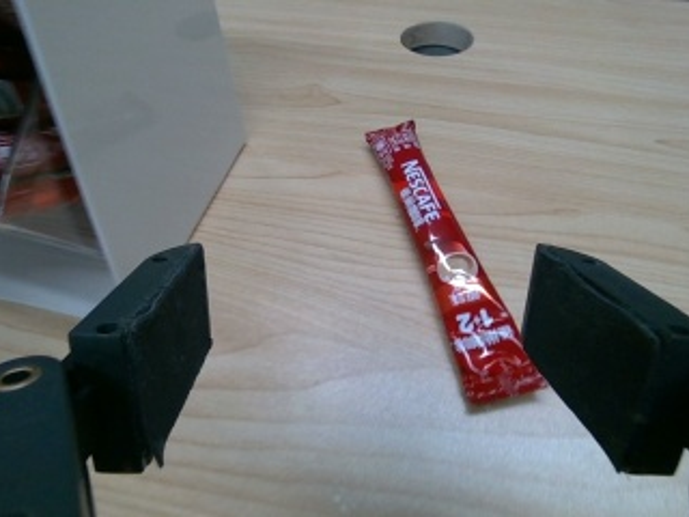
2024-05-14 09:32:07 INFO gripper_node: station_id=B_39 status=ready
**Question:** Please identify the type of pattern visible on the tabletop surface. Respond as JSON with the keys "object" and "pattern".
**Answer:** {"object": "tabletop", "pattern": "wood grain"}

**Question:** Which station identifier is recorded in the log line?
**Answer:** B_39

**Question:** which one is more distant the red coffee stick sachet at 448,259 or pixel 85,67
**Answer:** The red coffee stick sachet at 448,259

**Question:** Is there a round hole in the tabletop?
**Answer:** Yes, there is.

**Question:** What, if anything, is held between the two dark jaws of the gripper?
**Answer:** The gripper is not holding anything.

